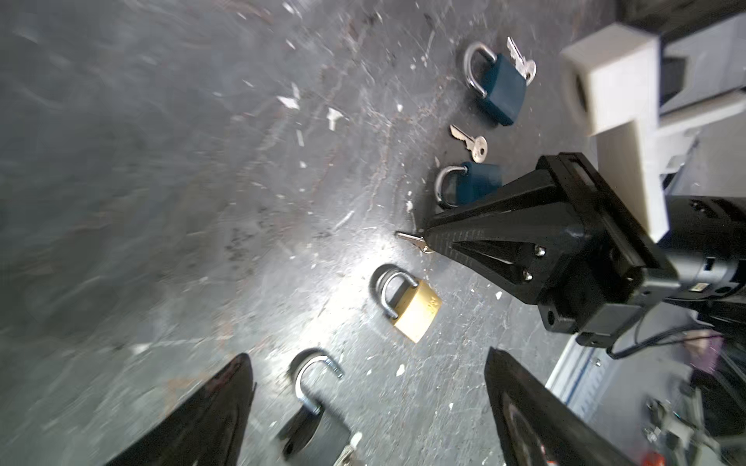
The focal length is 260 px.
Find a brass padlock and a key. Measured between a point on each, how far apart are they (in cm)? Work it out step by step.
Brass padlock: at (413, 313), depth ≈ 17.8 cm
Key: at (524, 65), depth ≈ 21.8 cm
Offset across the image ≈ 20.6 cm
Depth offset = 21.8 - 17.8 = 4.0 cm
Straight-line distance = sqrt(offset across the image^2 + depth offset^2) = sqrt(20.6^2 + 4.0^2) = 21.0 cm
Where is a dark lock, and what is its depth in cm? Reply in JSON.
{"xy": [314, 434], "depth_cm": 15.0}
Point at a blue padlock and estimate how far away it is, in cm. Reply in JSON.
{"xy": [480, 177], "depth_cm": 19.1}
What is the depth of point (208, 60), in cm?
11.7
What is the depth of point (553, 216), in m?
0.136
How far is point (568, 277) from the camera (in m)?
0.147
